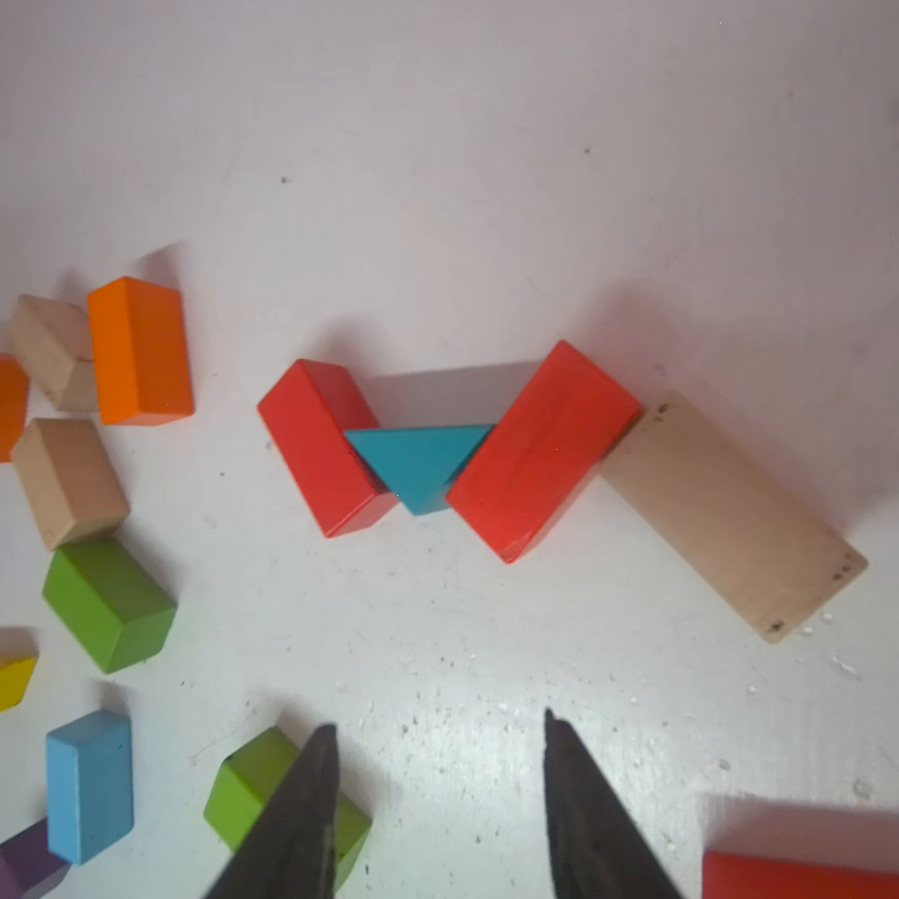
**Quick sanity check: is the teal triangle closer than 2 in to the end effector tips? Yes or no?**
no

